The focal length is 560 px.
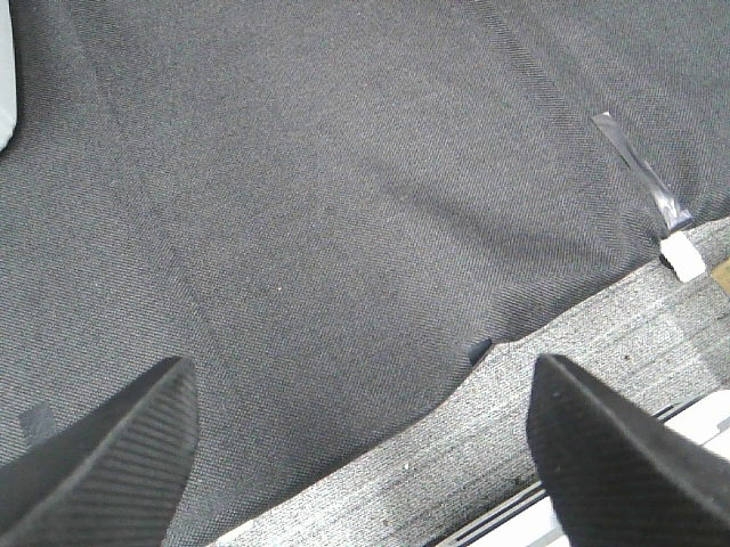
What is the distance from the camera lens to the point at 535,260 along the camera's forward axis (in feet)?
1.160

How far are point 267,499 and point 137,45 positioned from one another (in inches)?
12.60

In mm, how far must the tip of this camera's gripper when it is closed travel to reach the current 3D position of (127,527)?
50

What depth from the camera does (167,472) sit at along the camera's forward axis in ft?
0.339

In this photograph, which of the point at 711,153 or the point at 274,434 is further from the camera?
the point at 711,153

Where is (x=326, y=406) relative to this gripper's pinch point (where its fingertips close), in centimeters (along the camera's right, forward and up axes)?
(-2.0, 19.9, -5.8)

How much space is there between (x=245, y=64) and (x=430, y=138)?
5.64 inches

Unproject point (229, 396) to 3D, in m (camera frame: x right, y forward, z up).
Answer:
(-0.076, 0.321, -0.084)

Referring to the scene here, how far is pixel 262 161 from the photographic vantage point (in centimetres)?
37.7

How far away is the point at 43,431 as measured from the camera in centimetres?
31.3

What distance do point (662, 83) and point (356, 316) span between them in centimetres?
27.6

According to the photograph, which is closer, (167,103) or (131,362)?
(131,362)

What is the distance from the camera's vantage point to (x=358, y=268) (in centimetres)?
35.0

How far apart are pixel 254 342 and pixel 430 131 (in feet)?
0.602

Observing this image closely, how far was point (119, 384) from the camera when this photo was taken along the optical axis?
1.058 feet

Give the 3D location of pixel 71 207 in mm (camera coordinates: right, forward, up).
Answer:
(-186, 362, 26)

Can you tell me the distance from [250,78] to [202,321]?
17.8 cm

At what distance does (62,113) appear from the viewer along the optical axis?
38.6 cm

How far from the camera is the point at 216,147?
38.0cm

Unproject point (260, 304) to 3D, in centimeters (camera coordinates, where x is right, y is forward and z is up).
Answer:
(-6.2, 34.1, -3.4)

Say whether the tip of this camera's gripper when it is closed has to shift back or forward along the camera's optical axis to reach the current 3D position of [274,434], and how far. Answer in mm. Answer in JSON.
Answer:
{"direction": "forward", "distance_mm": 193}

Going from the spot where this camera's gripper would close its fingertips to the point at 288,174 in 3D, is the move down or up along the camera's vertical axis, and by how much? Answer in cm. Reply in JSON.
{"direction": "up", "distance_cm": 8.1}

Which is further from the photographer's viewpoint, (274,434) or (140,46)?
(140,46)

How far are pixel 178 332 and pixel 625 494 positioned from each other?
291 millimetres

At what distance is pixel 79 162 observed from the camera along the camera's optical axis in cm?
37.3
